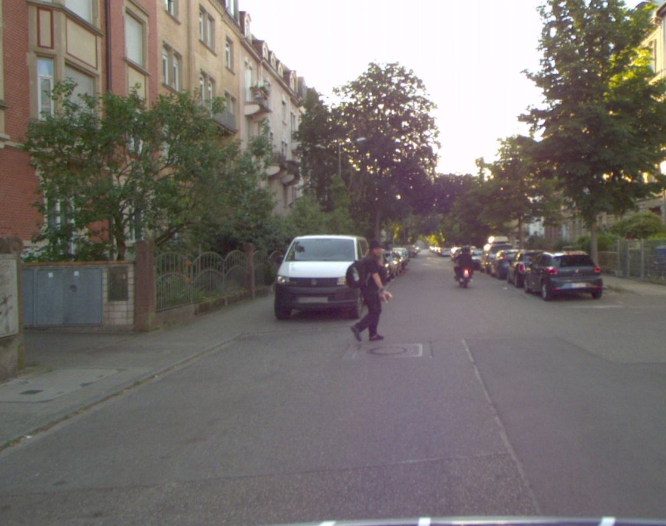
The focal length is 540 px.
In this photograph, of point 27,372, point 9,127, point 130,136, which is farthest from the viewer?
point 9,127

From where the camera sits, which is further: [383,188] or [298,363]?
[383,188]

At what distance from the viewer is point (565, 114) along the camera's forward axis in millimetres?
15510

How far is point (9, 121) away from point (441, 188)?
2456 centimetres

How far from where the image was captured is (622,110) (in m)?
15.5

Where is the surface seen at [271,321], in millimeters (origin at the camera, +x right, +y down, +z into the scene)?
(-1289, 1355, 13379)

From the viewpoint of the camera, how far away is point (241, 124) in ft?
117

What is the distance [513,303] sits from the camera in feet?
52.0

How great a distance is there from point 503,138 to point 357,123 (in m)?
10.5

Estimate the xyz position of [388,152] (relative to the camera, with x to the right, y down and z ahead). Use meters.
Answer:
(4.06, -7.39, 35.82)

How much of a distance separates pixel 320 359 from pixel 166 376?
2.13 m

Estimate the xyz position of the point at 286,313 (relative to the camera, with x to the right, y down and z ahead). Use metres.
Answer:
(-0.86, 1.10, 12.40)

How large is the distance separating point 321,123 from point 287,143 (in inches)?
412

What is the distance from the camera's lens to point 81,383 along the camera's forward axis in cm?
769

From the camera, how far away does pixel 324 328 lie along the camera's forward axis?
1194cm

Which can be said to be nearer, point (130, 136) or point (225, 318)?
point (130, 136)

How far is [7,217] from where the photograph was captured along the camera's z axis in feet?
54.6

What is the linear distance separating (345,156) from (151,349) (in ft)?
101

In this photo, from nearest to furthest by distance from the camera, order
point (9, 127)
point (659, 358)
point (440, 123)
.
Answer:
point (659, 358), point (9, 127), point (440, 123)

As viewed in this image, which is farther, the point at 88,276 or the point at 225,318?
the point at 225,318

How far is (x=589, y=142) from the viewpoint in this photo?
15513 millimetres

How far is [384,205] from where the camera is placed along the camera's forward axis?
37.0 metres

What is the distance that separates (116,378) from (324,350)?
10.2 feet
